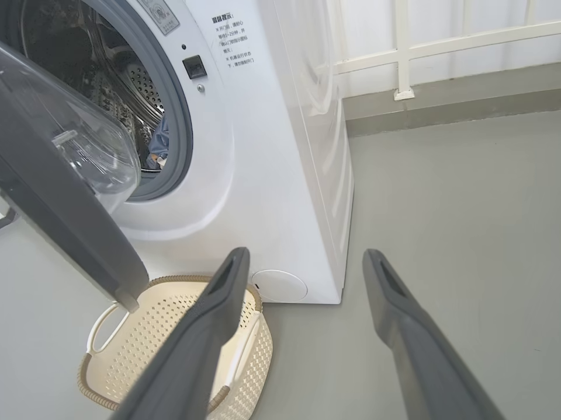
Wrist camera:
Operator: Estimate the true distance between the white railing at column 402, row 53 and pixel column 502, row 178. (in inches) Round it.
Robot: 21
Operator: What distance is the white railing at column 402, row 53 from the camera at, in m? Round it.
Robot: 0.92
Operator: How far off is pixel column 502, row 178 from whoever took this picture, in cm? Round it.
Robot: 67
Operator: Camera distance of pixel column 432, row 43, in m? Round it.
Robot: 0.90
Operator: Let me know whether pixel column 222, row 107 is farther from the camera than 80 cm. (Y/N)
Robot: N.
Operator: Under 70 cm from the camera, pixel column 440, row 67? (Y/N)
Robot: N.
